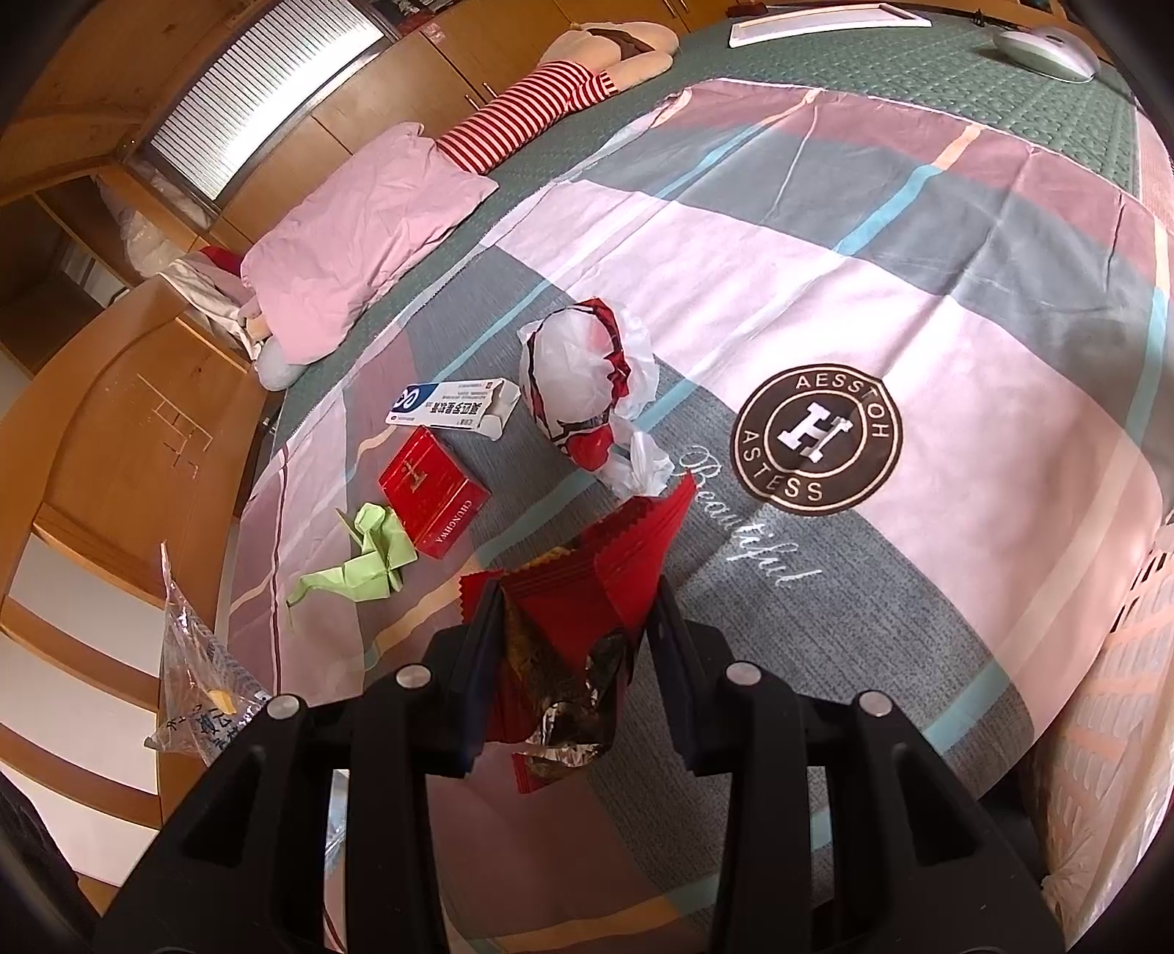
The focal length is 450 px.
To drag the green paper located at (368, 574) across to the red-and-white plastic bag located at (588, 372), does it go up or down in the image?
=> up
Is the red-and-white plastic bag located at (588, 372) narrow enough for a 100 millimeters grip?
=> yep
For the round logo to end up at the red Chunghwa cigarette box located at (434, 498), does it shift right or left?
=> left
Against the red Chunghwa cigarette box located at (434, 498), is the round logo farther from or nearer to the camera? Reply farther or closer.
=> closer
